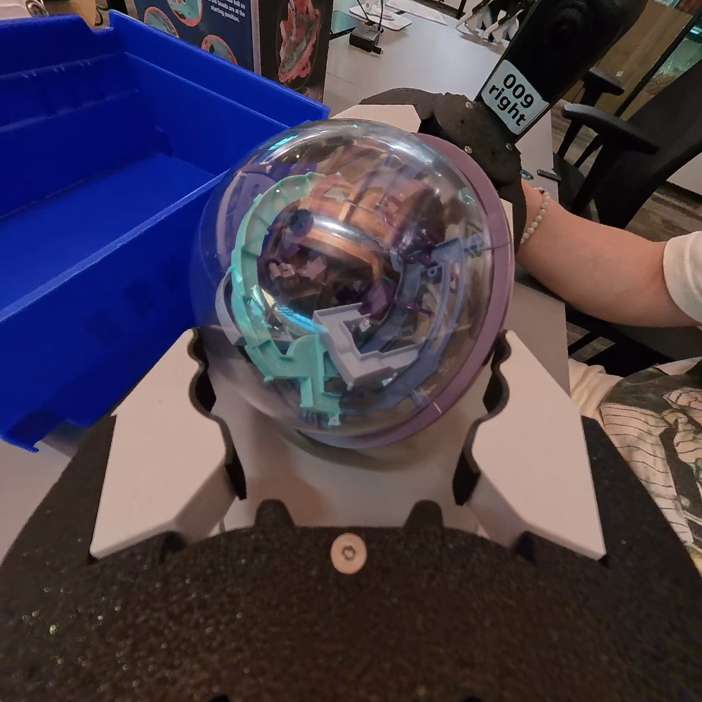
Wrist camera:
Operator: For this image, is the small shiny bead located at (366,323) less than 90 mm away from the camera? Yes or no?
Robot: No.
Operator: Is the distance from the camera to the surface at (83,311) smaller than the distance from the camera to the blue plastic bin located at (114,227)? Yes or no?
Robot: Yes.
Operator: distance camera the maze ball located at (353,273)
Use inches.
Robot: It's roughly 4.4 in from the lens.
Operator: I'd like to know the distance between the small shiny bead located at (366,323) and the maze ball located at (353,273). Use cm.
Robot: That's roughly 1.9 cm.
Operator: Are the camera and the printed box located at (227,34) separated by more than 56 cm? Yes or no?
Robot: No.
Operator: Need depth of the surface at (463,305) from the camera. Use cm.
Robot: 11.3 cm or so.
